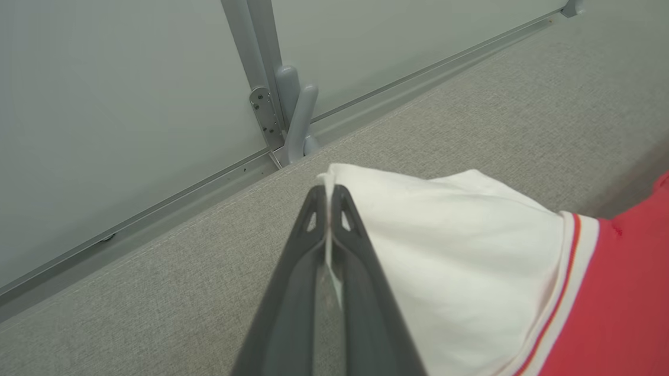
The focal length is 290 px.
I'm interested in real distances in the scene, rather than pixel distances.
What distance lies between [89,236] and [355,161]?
53.5 centimetres

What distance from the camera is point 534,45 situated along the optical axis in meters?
0.36

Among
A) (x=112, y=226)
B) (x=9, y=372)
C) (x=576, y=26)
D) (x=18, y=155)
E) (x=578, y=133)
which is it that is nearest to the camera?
(x=9, y=372)

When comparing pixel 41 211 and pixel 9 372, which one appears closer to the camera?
pixel 9 372

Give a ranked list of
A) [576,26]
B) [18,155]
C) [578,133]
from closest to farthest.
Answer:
[578,133] → [18,155] → [576,26]

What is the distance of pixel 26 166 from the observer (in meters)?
0.34

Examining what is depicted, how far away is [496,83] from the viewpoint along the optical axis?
1.053 ft

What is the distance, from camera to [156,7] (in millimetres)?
299

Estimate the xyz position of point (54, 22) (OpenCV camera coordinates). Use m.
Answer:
(-0.279, -0.166, 0.255)

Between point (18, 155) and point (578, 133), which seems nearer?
point (578, 133)

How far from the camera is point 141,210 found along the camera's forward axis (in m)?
0.53

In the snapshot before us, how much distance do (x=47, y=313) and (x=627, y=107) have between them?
21.65 inches

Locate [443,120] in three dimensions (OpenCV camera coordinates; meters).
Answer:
(0.110, -0.068, 0.294)

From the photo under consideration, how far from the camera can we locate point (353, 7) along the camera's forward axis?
1.507 ft

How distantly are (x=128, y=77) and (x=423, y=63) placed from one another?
23.95 inches

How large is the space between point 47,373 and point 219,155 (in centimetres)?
40.7

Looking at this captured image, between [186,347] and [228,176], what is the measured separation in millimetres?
433

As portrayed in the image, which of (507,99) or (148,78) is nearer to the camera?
(507,99)

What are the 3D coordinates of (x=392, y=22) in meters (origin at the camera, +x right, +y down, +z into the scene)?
(0.108, -0.310, 0.532)

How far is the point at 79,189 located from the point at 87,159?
0.06 metres

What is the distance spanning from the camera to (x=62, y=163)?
0.37 metres

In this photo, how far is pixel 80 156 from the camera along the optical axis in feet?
1.24

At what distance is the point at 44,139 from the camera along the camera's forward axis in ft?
1.09
